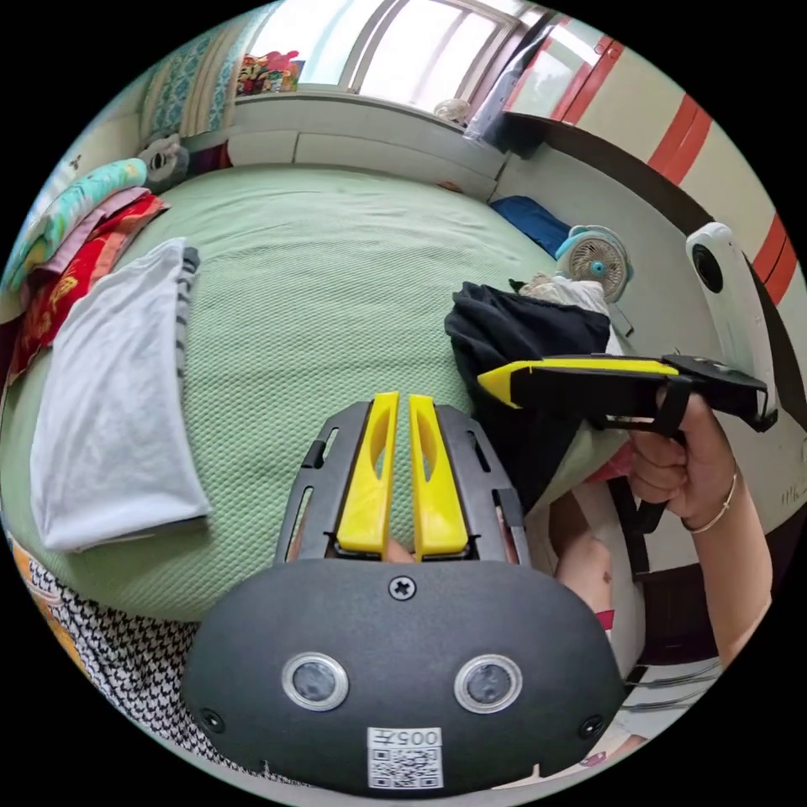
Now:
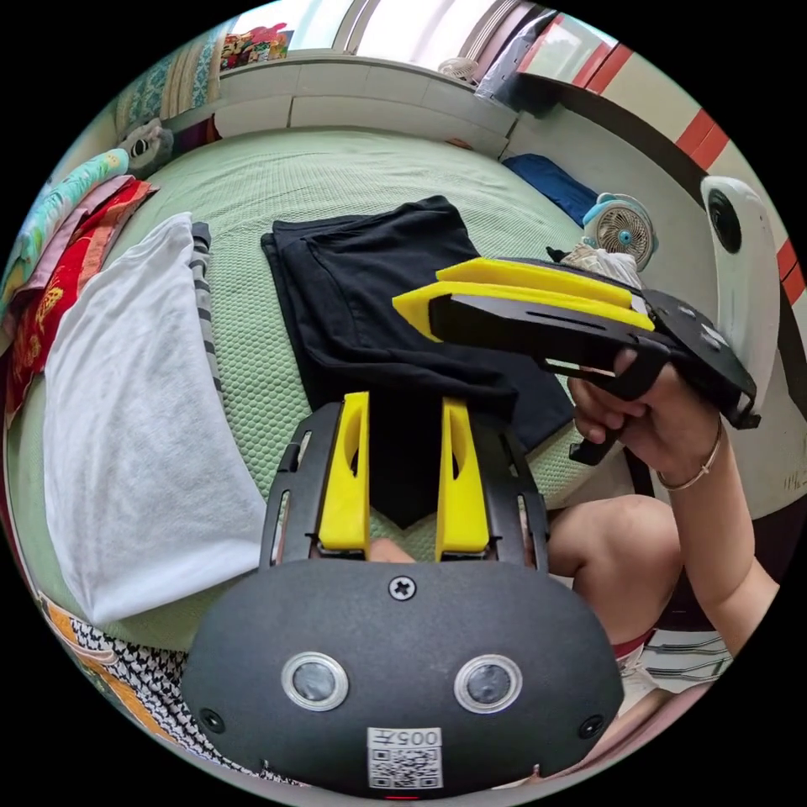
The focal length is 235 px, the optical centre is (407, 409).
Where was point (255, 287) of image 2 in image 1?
[226, 305]
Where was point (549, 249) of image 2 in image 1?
[511, 280]
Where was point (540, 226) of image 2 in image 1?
[511, 262]
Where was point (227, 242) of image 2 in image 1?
[213, 266]
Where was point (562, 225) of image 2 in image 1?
[537, 261]
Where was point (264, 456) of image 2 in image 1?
[205, 435]
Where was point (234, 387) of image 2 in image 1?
[194, 379]
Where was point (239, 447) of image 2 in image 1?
[188, 426]
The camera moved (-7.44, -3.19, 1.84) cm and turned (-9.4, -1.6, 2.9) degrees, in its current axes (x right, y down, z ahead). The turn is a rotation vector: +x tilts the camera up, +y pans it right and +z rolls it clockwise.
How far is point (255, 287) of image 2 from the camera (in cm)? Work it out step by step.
In image 1: (226, 305)
Lens distortion: too large to triangulate
Depth by eye ~ 19.4 cm
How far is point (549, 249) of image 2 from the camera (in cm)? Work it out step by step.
In image 1: (511, 280)
Lens distortion: too large to triangulate
Depth by eye ~ 38.2 cm
